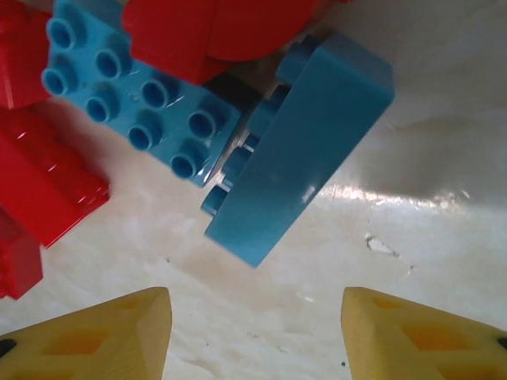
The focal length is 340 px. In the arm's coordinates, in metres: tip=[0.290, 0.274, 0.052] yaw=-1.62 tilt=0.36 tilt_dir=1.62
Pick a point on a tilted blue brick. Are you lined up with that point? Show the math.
Tilted blue brick: at (310, 145)
Where the gripper would land: (295, 218)
Offset right in the image ≈ 0.009 m
Offset up in the image ≈ 0.044 m
Image right, in the arm's axes = (cos(yaw), sin(yaw)) = (cos(-1.62), sin(-1.62)) = (-0.049, -0.999)
Image up, in the arm's axes = (-sin(yaw), cos(yaw)) = (0.999, -0.049)
Move = offset right · image right + offset up · image up = 0.009 · (-0.049, -0.999) + 0.044 · (0.999, -0.049) = (0.044, -0.011) m
Goal = tip + move = (0.290, 0.274) + (0.044, -0.011) = (0.334, 0.263) m
Length of the move = √(0.044² + (-0.011)²) = 0.045 m
Lined up (within 0.02 m)? 0.045 ≥ 0.02, so no
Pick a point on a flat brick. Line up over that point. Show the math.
Flat brick: at (136, 93)
Where the gripper would land: (295, 218)
Offset right in the image ≈ -0.046 m
Offset up in the image ≈ 0.049 m
Image right, in the arm's axes = (cos(yaw), sin(yaw)) = (cos(-1.62), sin(-1.62)) = (-0.049, -0.999)
Image up, in the arm's axes = (-sin(yaw), cos(yaw)) = (0.999, -0.049)
Move = offset right · image right + offset up · image up = -0.046 · (-0.049, -0.999) + 0.049 · (0.999, -0.049) = (0.051, 0.044) m
Goal = tip + move = (0.290, 0.274) + (0.051, 0.044) = (0.341, 0.318) m
Length of the move = √(0.051² + 0.044²) = 0.067 m
Lined up before the move (within 0.02 m)? 0.067 ≥ 0.02, so no
